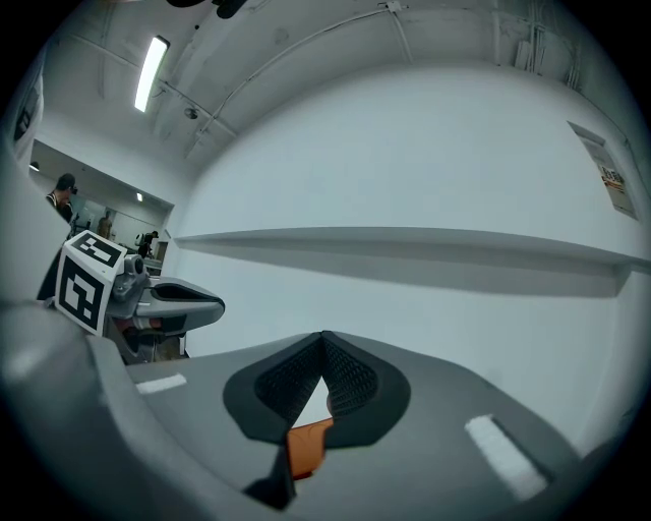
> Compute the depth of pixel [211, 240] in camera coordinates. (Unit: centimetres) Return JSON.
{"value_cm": 141.0}
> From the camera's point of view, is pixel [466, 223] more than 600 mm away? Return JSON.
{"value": false}
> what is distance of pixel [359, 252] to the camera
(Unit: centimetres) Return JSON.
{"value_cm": 62.6}
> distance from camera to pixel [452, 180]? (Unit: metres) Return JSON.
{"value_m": 0.357}
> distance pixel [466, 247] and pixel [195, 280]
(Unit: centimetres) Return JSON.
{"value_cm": 221.4}
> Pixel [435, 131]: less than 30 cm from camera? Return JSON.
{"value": false}
